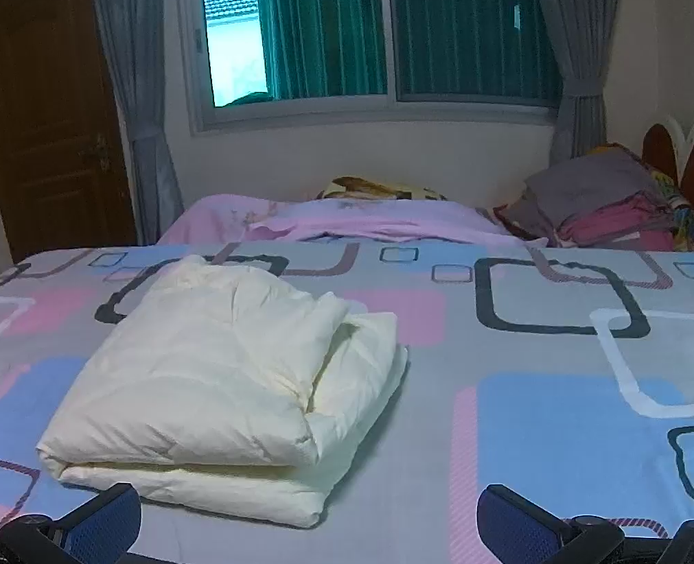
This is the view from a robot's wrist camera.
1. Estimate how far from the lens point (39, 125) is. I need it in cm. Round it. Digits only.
212
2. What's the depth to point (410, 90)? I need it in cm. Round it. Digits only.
215
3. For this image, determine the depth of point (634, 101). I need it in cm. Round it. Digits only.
196
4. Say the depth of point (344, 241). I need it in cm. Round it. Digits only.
99
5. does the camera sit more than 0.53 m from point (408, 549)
Nope
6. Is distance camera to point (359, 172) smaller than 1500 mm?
Nope
